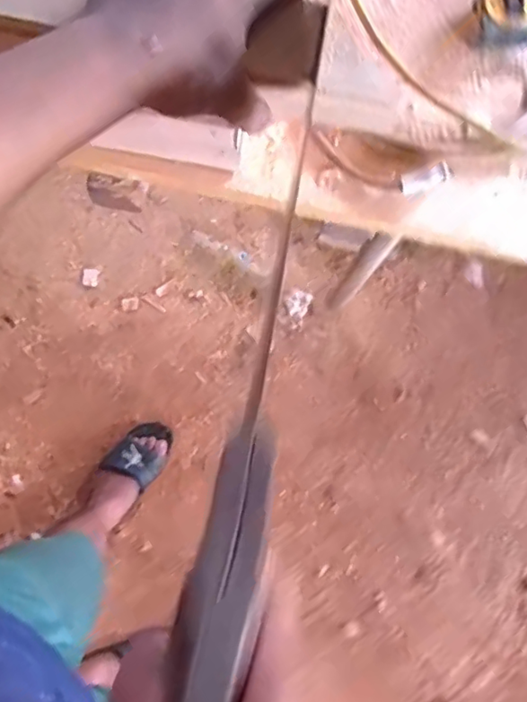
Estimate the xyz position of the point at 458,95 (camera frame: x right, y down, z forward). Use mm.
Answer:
(196, -258, 586)

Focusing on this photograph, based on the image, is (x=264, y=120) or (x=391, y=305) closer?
(x=264, y=120)

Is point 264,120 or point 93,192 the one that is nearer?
point 264,120

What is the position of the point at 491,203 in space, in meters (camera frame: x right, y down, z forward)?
(0.220, -0.143, 0.565)

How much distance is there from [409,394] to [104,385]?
744 millimetres

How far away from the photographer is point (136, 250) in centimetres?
142.9

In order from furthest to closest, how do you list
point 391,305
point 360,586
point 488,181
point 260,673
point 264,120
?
1. point 391,305
2. point 360,586
3. point 488,181
4. point 264,120
5. point 260,673

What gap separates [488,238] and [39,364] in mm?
1114

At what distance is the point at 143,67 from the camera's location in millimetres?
318

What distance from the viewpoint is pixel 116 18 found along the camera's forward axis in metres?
0.317

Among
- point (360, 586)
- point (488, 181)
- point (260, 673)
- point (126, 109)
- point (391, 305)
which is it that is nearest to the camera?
point (260, 673)

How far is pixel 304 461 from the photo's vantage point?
4.542 ft

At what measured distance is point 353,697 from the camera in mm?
1270

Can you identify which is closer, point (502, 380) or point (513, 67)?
point (513, 67)

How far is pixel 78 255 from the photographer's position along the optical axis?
4.700 feet

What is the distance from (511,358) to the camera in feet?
4.773

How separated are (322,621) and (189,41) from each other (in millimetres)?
1260

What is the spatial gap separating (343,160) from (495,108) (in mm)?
180

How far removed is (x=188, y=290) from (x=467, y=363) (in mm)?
717

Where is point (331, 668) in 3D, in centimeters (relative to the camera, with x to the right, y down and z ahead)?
(14.8, 69.7, 127.6)

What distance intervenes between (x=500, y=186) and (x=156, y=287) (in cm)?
97.9

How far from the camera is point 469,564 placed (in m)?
1.345

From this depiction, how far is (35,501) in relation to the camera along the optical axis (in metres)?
1.294
